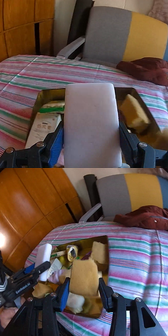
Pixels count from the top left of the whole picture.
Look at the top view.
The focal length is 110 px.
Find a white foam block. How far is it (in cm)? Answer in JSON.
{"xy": [92, 124], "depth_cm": 10.4}
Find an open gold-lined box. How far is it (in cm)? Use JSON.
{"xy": [44, 94], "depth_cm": 27.1}
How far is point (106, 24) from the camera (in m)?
0.806
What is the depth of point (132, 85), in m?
0.401
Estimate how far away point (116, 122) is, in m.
0.106
